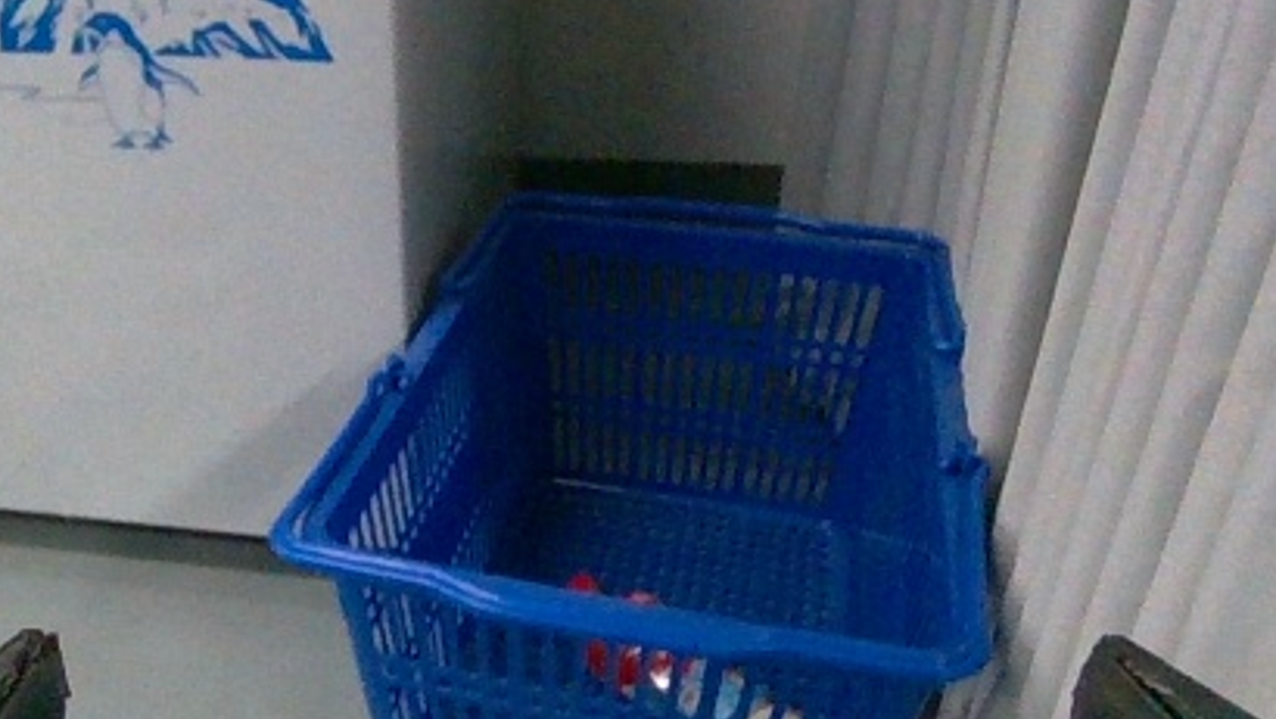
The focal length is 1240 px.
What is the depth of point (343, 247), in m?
0.772
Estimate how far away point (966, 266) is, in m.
0.744
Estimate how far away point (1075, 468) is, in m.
0.540
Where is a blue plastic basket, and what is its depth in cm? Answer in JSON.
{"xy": [676, 546], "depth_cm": 95.9}
